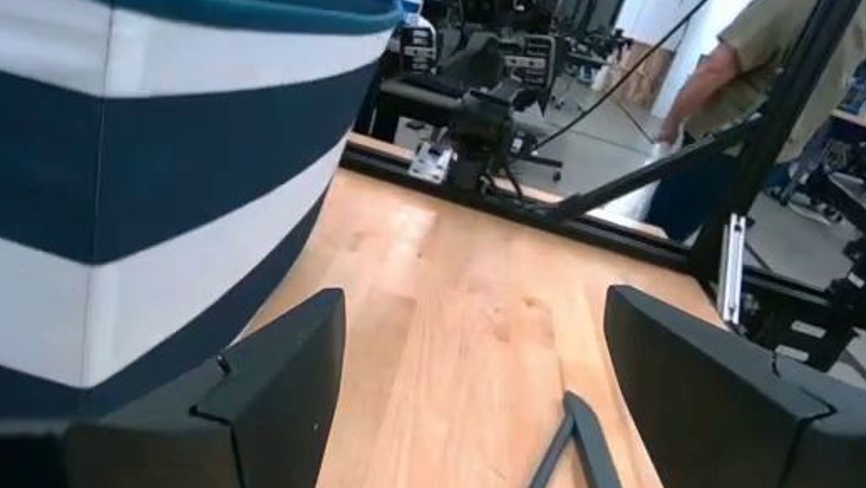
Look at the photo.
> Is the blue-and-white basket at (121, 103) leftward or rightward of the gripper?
From what I can see, left.
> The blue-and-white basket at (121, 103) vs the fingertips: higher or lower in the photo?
The blue-and-white basket at (121, 103) is higher in the photo.
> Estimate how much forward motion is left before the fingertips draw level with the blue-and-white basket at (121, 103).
Looks like 2.7 inches.
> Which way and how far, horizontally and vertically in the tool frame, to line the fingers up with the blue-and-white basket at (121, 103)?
Move the gripper 4.0 inches left and 1.2 inches up.
